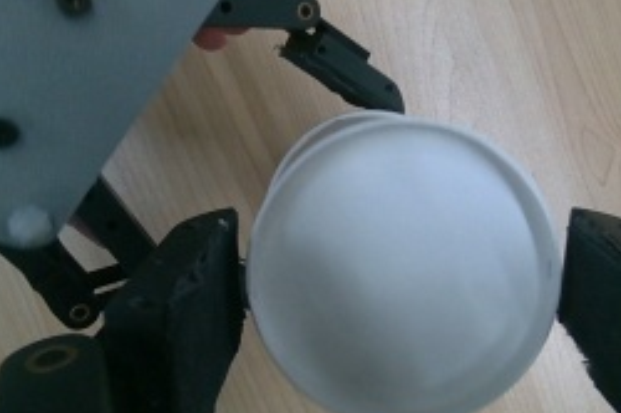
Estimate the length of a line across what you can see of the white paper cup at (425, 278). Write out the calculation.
Actual size ≈ 5.3 cm
Edges: (251, 235), (553, 311)
Size in pixels = √((553 - 251)² + (311 - 235)²) = 311 px
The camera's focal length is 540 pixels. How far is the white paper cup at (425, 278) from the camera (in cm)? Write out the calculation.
Depth = focal length × actual size / size in pixels = 540 × 5.3 / 311 = 9.2 cm
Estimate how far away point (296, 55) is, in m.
0.16
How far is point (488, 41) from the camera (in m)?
0.27
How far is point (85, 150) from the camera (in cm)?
8.8
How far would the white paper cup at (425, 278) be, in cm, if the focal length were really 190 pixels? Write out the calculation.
Depth = focal length × actual size / size in pixels = 190 × 5.3 / 311 = 3.2 cm
